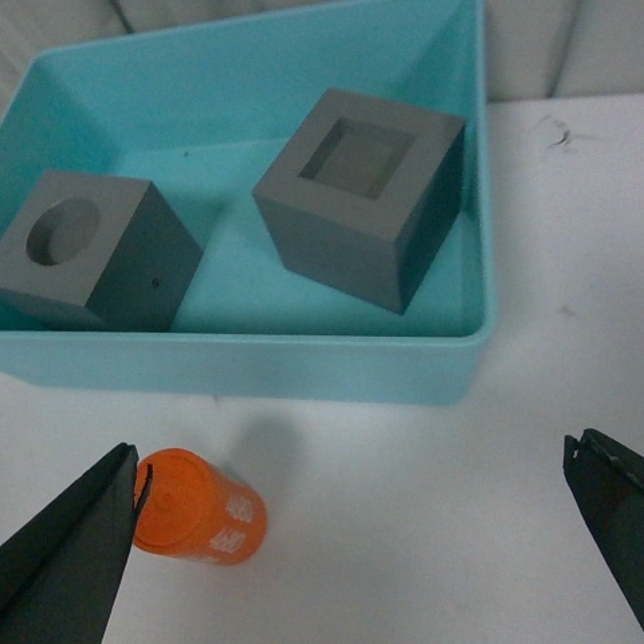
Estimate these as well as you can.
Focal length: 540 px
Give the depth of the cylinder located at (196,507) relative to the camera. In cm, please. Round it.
The cylinder located at (196,507) sits about 23 cm away.

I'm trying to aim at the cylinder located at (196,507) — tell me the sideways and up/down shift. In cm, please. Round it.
It needs 5 cm to the left and 11 cm down.

